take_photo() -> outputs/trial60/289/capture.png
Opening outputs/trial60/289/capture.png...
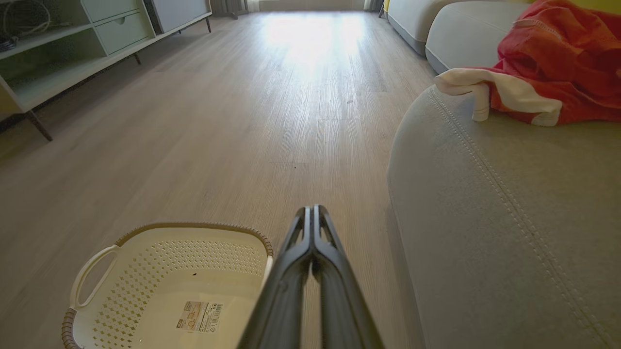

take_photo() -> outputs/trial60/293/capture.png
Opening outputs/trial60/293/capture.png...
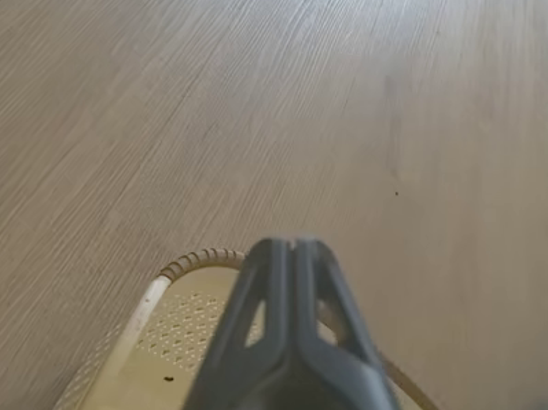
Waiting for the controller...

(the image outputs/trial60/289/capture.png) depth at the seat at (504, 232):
23 cm
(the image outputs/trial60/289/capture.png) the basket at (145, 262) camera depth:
45 cm
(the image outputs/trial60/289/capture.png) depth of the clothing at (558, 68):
22 cm
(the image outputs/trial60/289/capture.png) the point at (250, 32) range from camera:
231 cm
